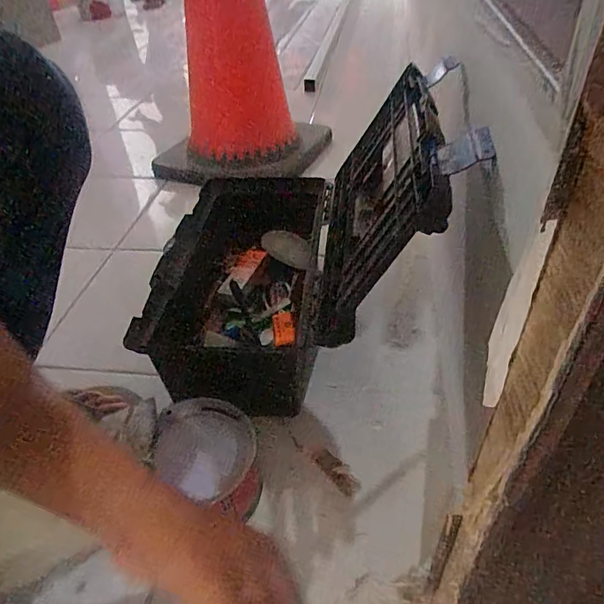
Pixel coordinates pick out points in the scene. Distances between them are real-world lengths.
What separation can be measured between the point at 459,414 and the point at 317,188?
403mm

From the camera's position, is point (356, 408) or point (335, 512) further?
point (356, 408)

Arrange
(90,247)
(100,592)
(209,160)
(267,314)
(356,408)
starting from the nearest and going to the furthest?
(100,592)
(356,408)
(267,314)
(90,247)
(209,160)

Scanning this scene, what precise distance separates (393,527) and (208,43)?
1005 millimetres

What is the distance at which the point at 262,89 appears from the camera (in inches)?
41.57

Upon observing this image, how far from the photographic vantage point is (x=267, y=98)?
3.506ft

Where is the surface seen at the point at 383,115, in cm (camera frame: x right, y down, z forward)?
(10.7, -24.5, 61.7)

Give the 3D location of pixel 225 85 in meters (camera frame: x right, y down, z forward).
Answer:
(-0.174, -0.495, 1.078)

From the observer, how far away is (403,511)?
49.3cm

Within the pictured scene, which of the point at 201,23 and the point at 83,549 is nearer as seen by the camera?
the point at 83,549

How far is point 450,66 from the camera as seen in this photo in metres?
0.539

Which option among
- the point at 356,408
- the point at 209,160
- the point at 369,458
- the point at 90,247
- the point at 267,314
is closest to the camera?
the point at 369,458

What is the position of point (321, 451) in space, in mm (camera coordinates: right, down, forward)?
(23, 177, 557)

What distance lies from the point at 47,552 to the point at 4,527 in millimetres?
57

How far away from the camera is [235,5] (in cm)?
93.1

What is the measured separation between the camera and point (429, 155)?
419 millimetres

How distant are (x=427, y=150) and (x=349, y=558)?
401mm

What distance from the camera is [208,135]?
117.3 cm

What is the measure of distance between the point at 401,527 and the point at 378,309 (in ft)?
1.005

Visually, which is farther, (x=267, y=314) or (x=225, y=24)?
(x=225, y=24)

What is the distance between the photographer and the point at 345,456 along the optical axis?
55.0cm

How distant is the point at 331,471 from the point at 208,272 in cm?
31.6

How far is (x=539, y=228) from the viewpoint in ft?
0.529
